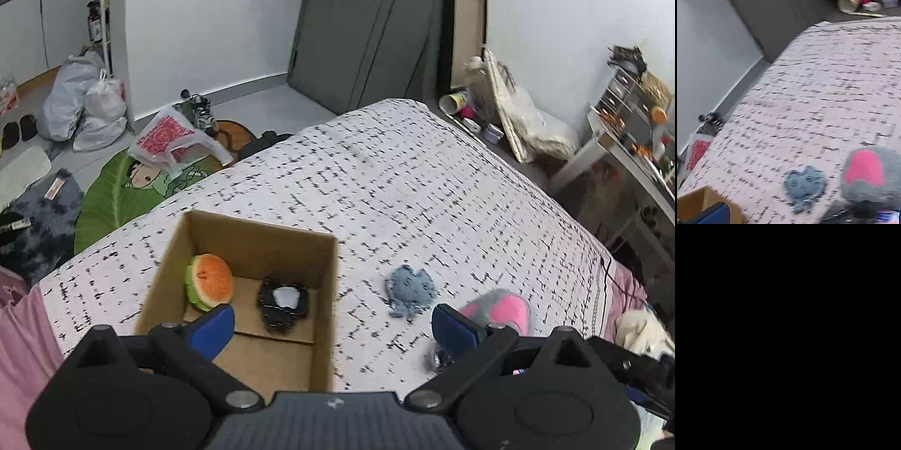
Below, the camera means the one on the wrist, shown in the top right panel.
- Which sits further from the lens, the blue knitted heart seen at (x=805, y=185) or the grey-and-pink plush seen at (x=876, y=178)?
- the blue knitted heart
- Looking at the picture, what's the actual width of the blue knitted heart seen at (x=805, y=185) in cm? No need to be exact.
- about 7 cm
